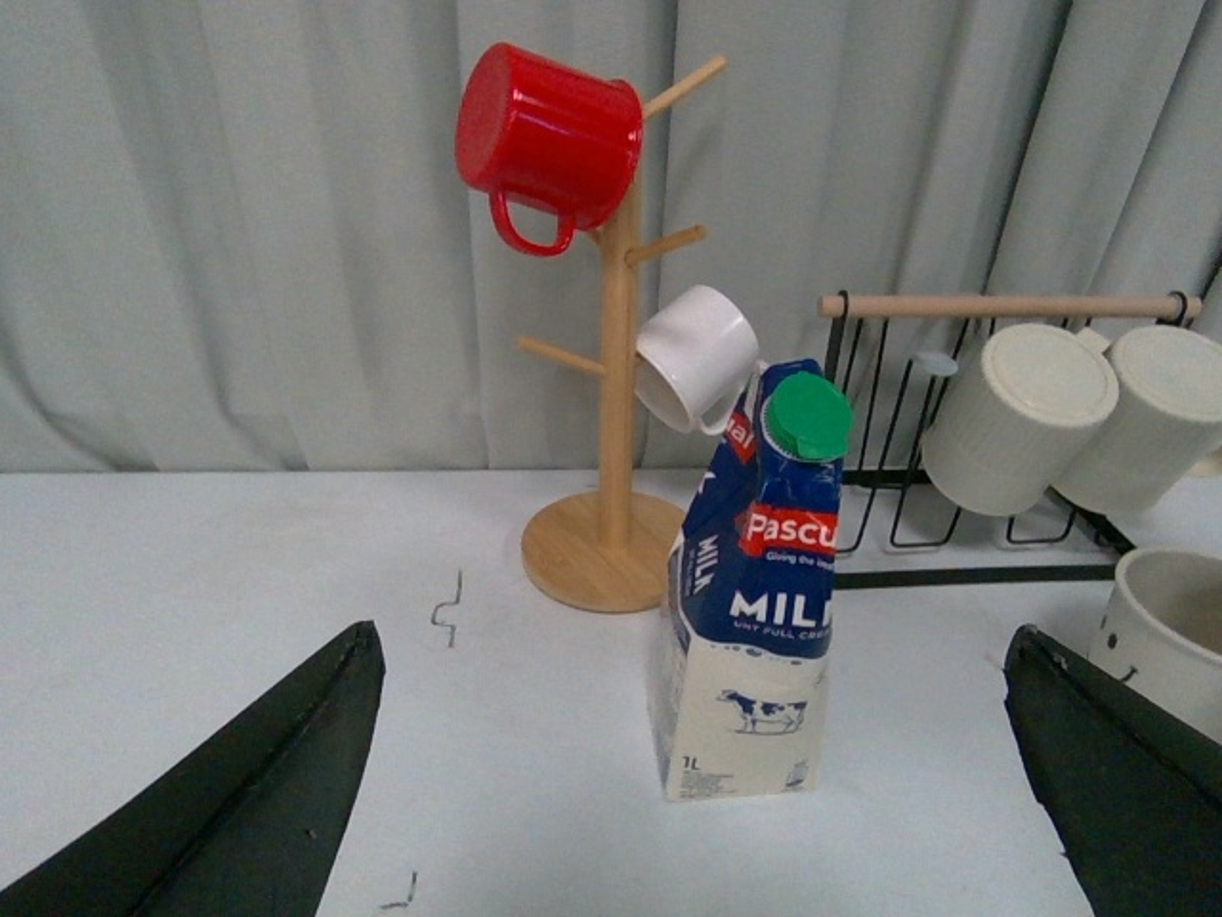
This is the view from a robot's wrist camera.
Suppose a laser rangefinder on the camera measures both. Which reflection returns later, the cup near 548,134 or the wooden mug tree near 596,549?
the wooden mug tree
If the camera may only move in a straight line, which of the cup near 548,134 or the wooden mug tree near 596,549 is the longer trip to bump?
the wooden mug tree
